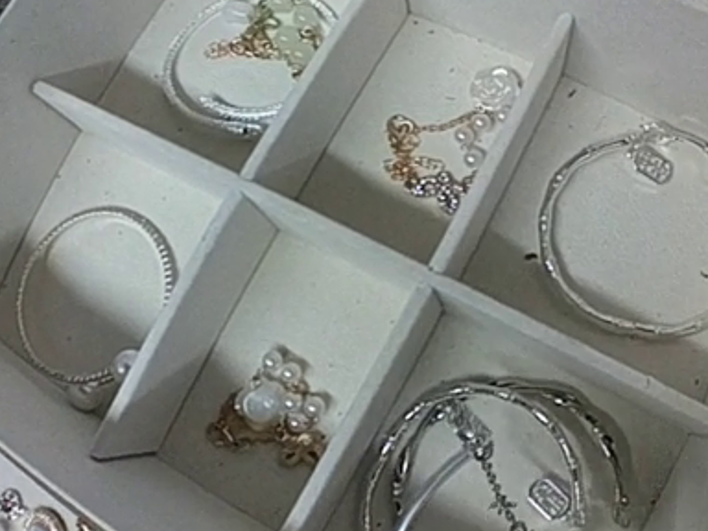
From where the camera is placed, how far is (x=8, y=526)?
164 mm

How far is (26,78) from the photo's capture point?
168 millimetres

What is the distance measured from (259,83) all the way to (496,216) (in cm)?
8.6

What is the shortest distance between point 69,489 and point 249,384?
0.204 ft

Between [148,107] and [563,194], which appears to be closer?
[563,194]

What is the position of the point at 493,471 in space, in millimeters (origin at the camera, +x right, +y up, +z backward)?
(37, -56, -162)

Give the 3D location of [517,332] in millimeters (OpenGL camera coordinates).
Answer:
(38, -16, -145)

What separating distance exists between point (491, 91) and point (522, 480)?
113 millimetres

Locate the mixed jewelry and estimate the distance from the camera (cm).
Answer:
(544, 493), 15.9 cm

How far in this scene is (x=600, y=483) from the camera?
0.157 metres

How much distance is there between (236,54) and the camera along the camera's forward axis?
0.199 m

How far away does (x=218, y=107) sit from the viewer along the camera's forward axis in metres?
0.193

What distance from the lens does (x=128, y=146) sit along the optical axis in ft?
0.604

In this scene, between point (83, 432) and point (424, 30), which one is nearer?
point (83, 432)

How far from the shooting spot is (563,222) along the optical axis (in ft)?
0.564

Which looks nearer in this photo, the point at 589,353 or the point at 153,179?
the point at 589,353

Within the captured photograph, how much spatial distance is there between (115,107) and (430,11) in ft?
0.363

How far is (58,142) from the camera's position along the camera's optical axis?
0.194 meters
